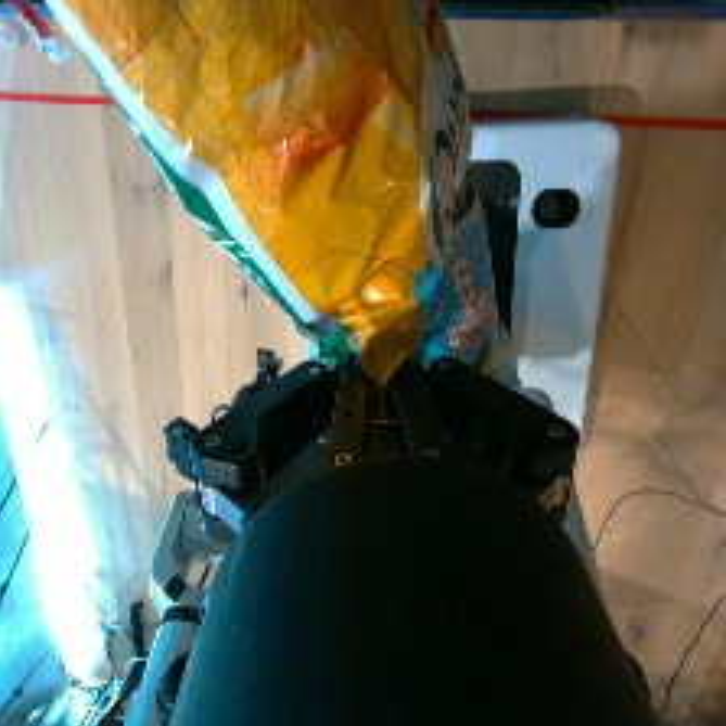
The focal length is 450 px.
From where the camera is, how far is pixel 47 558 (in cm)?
169.4

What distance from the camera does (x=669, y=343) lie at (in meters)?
1.004

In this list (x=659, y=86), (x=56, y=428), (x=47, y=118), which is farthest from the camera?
(x=56, y=428)

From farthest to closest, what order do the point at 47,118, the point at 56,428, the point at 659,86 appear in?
the point at 56,428 > the point at 47,118 > the point at 659,86

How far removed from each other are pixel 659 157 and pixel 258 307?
0.939 metres

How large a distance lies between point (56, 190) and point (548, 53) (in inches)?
48.86

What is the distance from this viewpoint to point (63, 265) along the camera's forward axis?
1.260 m

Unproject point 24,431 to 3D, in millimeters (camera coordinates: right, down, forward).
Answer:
(-1175, 178, 1513)

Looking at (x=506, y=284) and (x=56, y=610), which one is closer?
(x=506, y=284)

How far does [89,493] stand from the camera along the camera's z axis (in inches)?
60.87

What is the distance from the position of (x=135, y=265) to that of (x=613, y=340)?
123.0 cm

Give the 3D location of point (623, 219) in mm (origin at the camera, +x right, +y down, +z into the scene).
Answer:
(552, -228, 943)

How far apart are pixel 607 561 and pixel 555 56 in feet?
3.192

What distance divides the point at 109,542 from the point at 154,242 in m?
0.931

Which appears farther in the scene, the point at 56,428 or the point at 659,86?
the point at 56,428

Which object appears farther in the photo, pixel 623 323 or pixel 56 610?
pixel 56 610

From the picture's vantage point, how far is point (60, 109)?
1.104 metres

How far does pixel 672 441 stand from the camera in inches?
42.29

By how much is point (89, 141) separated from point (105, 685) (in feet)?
5.501

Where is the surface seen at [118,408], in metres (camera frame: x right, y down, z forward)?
(-0.775, 0.109, 1.394)

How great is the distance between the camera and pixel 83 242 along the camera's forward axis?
122.1 cm

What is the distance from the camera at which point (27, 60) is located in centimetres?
107.8

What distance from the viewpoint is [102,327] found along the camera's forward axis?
1.302m
